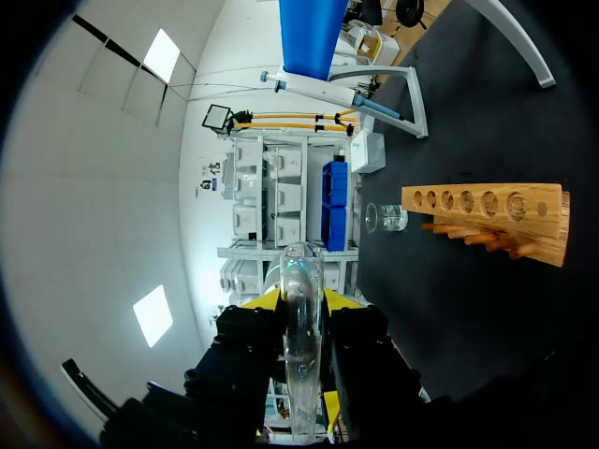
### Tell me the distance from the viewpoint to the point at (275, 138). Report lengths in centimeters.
About 196 centimeters

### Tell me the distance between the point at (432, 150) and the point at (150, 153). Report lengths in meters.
About 2.44 meters

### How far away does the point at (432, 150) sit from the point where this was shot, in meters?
About 0.29 meters

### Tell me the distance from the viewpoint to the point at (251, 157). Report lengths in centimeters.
About 179 centimeters

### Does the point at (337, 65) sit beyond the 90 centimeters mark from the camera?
Yes

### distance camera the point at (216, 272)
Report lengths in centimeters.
About 246 centimeters

